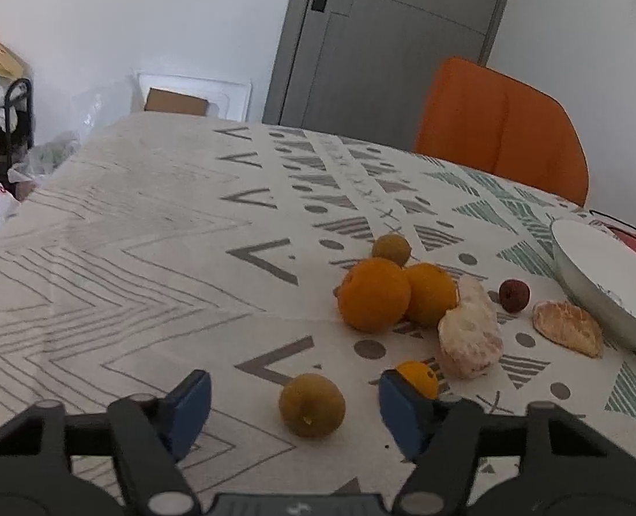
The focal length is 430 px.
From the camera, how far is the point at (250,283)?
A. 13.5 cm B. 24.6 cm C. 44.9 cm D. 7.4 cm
B
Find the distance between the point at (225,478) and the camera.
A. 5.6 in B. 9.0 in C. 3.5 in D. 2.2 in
A
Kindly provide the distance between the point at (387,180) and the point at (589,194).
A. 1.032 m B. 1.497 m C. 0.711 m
A
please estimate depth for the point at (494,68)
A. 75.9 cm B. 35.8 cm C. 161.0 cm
C
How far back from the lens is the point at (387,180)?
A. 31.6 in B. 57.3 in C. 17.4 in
C
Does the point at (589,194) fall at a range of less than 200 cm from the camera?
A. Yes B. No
A
